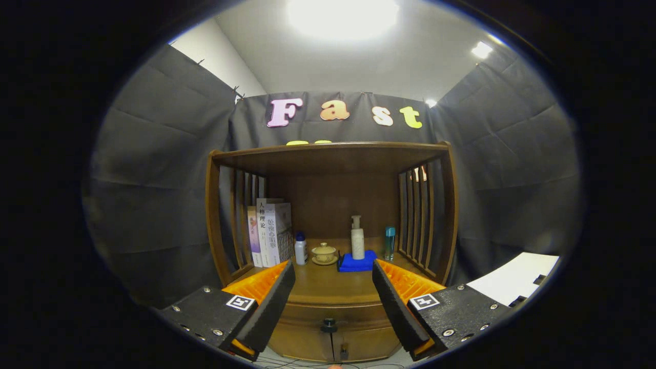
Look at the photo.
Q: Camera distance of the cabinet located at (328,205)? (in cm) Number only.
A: 65.6
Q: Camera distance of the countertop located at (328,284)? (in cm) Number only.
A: 39.1
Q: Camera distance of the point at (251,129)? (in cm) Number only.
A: 111.4
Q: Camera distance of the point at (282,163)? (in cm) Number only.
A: 42.7
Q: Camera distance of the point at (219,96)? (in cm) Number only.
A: 91.1
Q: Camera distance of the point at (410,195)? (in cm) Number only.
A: 52.9
